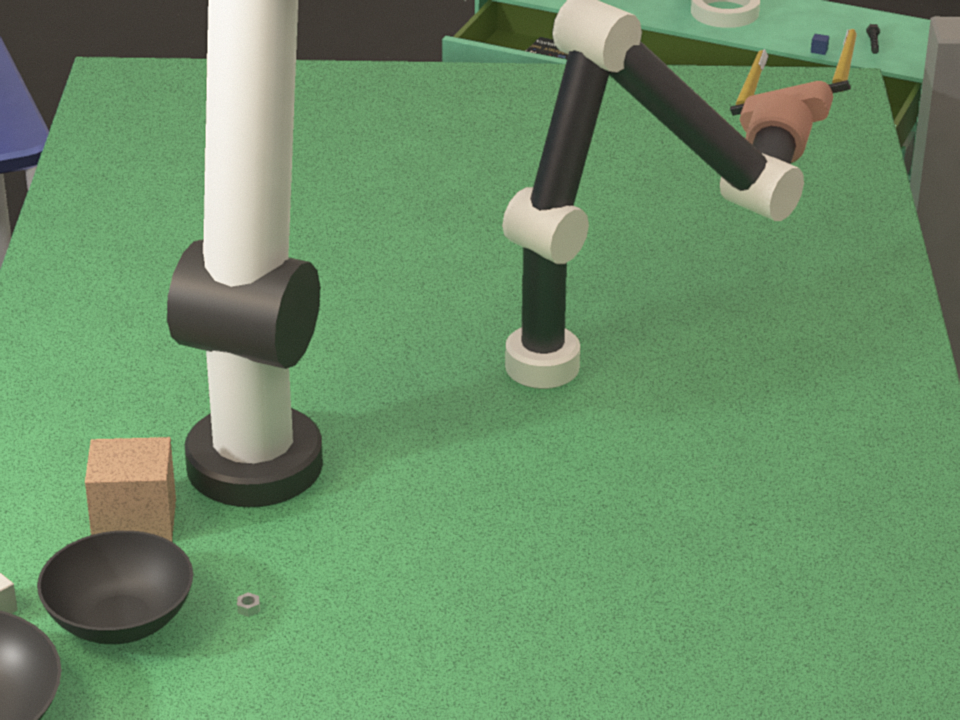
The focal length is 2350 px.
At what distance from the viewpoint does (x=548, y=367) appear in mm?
2376

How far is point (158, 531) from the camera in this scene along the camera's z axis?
218.0 cm

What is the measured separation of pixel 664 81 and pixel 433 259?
422 millimetres

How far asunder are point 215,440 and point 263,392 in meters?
0.087

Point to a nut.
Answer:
(248, 604)

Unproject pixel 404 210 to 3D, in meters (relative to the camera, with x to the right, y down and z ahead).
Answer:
(-0.086, -0.171, 2.685)

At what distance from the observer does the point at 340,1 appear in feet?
15.061

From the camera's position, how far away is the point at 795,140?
95.47 inches

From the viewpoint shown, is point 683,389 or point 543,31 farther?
point 543,31

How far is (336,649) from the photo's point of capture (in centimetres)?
206.8

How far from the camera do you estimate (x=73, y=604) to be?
6.895 feet

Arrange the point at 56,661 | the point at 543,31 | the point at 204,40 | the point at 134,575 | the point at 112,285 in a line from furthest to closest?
the point at 204,40
the point at 543,31
the point at 112,285
the point at 134,575
the point at 56,661

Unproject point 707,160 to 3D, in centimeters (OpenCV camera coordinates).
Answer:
(22.7, -19.9, 234.4)

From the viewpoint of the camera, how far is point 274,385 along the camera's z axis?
7.202 ft

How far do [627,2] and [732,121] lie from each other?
32.91 inches

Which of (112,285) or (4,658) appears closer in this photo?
(4,658)

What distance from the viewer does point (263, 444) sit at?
7.296ft

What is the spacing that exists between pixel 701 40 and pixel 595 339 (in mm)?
1252

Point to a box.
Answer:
(131, 485)
